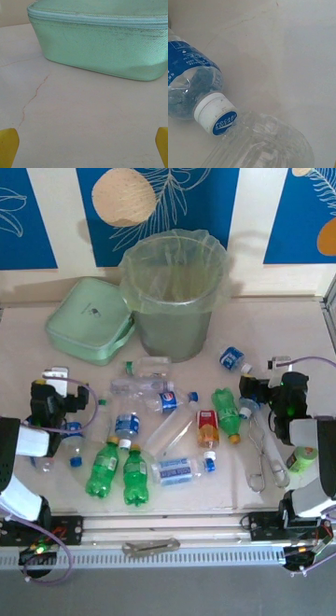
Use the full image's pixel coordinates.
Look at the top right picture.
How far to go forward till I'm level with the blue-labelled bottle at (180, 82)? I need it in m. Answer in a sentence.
Looking down the gripper's axis, the fingertips are behind the blue-labelled bottle at (180, 82) by 0.071 metres.
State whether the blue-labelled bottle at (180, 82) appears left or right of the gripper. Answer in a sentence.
With respect to the fingers, the blue-labelled bottle at (180, 82) is located on the left.
